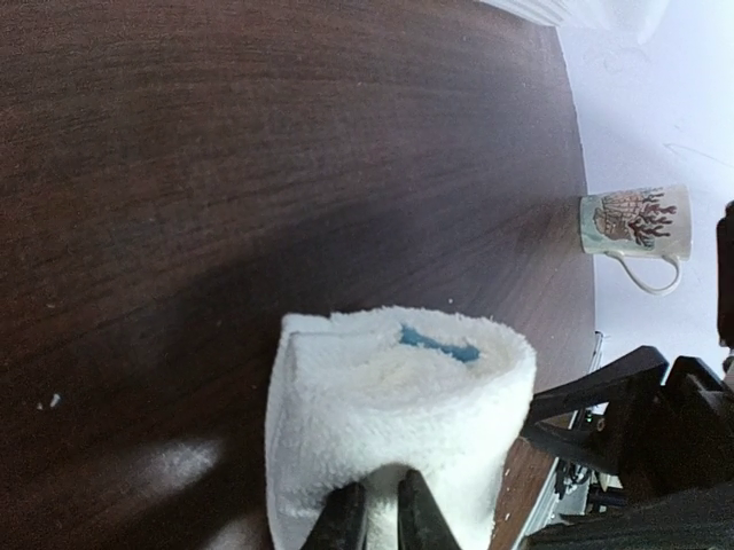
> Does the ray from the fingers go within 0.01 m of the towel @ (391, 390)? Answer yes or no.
no
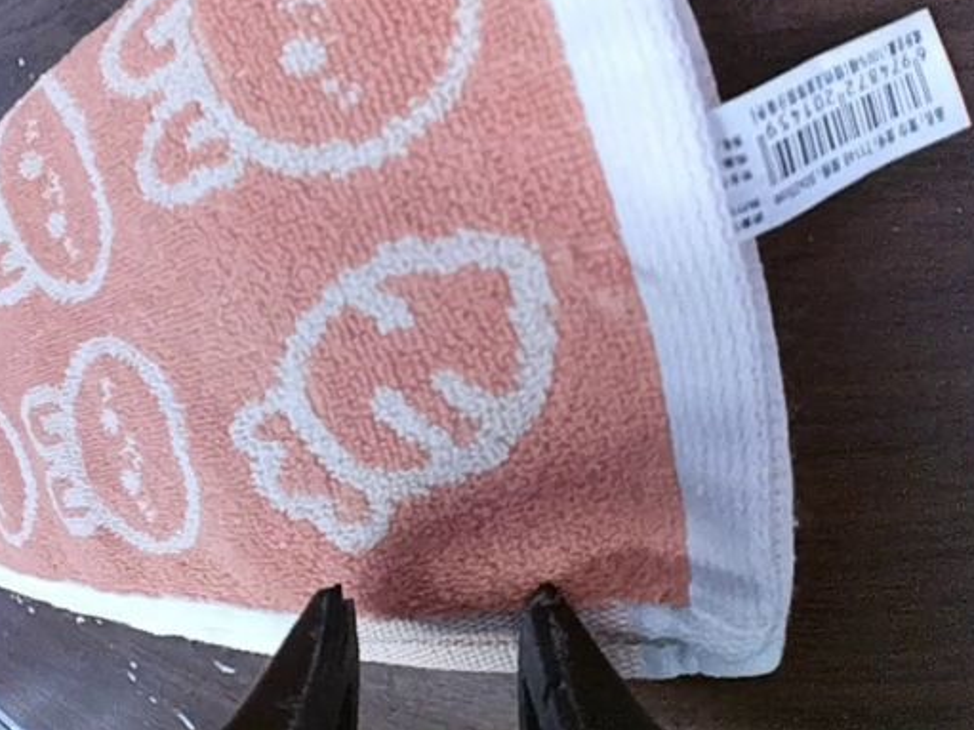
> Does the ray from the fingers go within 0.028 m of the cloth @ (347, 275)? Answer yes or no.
no
